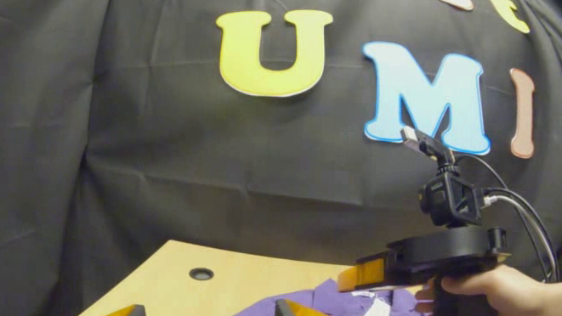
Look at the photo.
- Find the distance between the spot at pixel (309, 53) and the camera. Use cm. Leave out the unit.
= 75.9
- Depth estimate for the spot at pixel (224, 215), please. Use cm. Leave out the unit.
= 77.0
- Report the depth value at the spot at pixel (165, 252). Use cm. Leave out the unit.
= 61.8
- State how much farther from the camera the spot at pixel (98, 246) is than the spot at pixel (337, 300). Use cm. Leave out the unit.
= 35.9
